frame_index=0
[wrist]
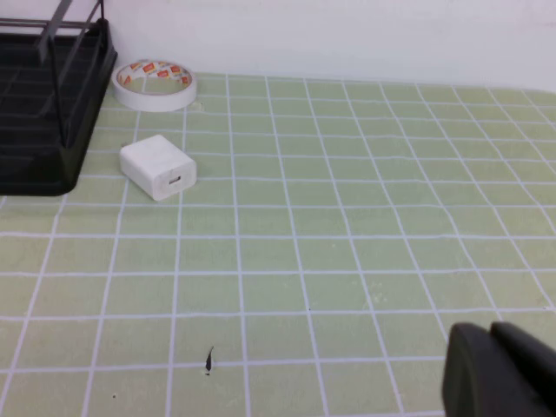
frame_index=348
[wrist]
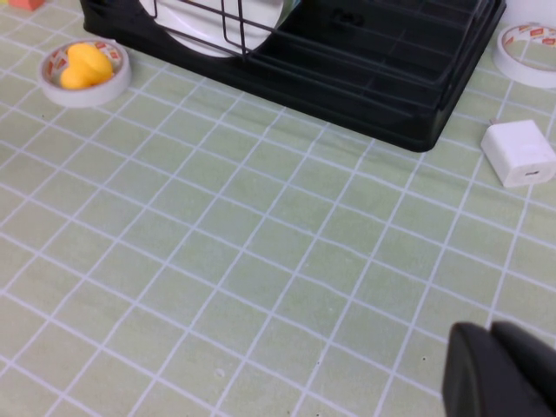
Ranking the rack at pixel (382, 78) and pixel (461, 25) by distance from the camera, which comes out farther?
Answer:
pixel (461, 25)
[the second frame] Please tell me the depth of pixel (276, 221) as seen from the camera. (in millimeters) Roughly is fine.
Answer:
448
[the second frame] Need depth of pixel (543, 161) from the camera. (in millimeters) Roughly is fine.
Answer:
454
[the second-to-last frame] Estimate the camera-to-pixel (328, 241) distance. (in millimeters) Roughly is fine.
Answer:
452
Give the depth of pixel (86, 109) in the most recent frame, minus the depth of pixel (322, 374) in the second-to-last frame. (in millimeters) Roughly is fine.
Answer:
172
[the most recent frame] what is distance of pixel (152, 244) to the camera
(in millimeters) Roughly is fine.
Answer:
433
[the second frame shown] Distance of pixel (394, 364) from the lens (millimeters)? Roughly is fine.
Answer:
375
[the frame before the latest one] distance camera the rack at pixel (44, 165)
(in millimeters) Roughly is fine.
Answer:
441
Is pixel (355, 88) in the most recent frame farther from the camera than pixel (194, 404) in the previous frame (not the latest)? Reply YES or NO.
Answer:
YES
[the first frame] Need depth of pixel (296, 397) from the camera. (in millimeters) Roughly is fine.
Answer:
339
